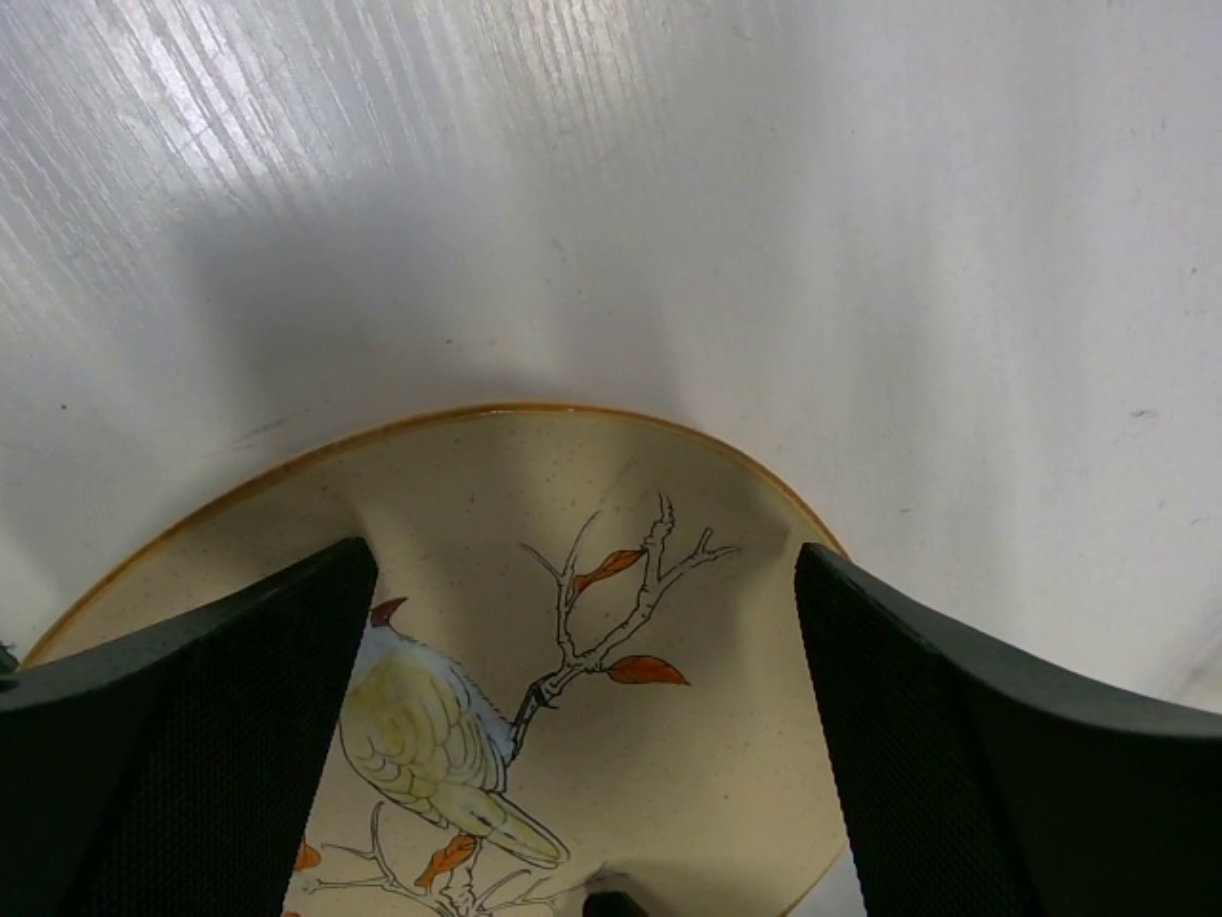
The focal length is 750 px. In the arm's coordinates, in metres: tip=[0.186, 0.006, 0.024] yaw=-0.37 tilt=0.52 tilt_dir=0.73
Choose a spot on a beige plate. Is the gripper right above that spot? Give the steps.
Beige plate: at (587, 562)
Where the gripper would land: (569, 529)
Offset right in the picture ~ 0.004 m
Offset up in the picture ~ -0.009 m
Picture right, in the arm's axes = (cos(yaw), sin(yaw)) = (cos(-0.37), sin(-0.37)) = (0.932, -0.362)
Picture up, in the arm's axes = (-sin(yaw), cos(yaw)) = (0.362, 0.932)
Move = offset right * picture right + offset up * picture up = 0.004 * (0.932, -0.362) + (-0.009) * (0.362, 0.932) = (0.000, -0.010) m
Goal = tip + move = (0.186, 0.006) + (0.000, -0.010) = (0.186, -0.004) m
Distance to move = sqrt(0.000**2 + (-0.010)**2) = 0.010 m
Lined up (within 0.02 m)? 0.010 < 0.02, so yes
